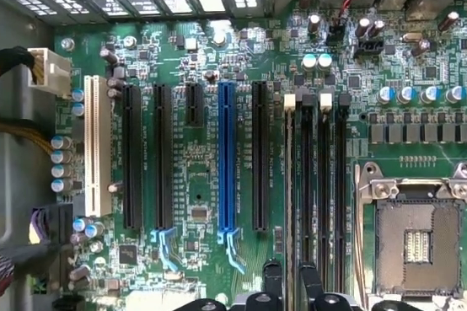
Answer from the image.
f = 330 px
To pick up the empty processor socket, how wide is it across? I need it in mm.

Best guess: 48 mm.

In three-dimensional space, how far apart are the green motherboard located at (195, 182) and the empty processor socket located at (417, 240)? I need it in mm.

Best guess: 141 mm.

The ram — depth? I need it in mm.

Maybe 203 mm.

